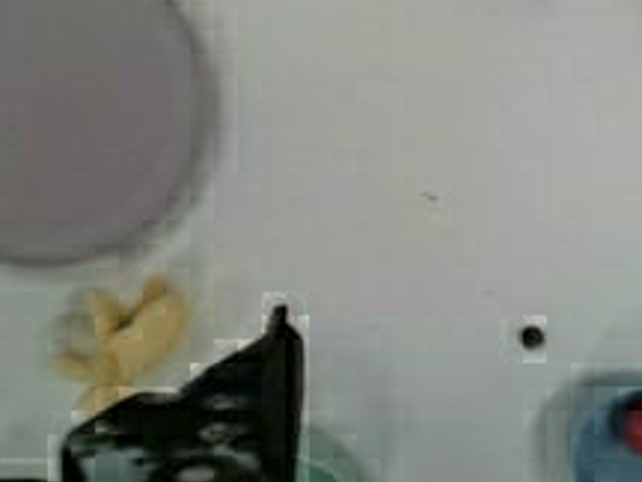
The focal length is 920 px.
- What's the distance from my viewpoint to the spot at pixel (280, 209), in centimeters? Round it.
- 58cm
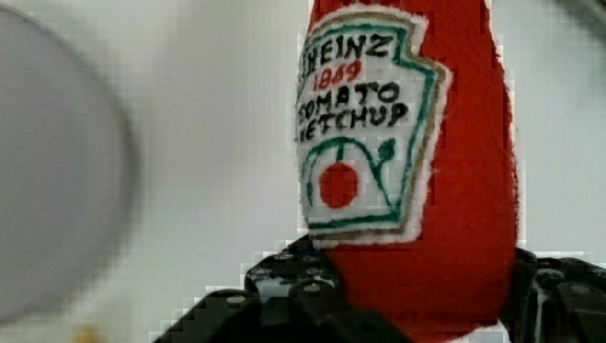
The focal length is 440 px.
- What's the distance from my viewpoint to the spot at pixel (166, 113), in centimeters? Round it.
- 29cm
